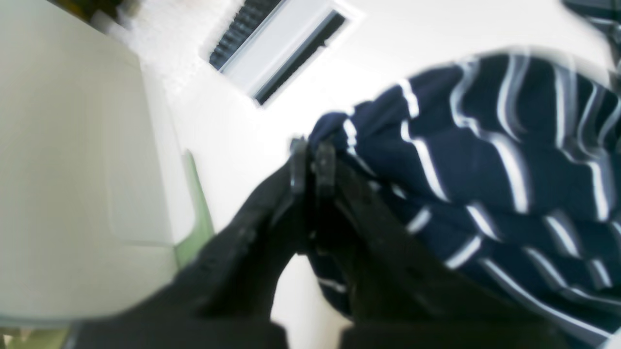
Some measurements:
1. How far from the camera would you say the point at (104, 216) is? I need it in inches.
15.6 in
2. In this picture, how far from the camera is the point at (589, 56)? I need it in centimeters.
22.9 cm
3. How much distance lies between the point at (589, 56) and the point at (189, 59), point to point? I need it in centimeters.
73.1 cm
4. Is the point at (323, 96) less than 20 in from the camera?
yes
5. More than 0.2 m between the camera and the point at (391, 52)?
yes
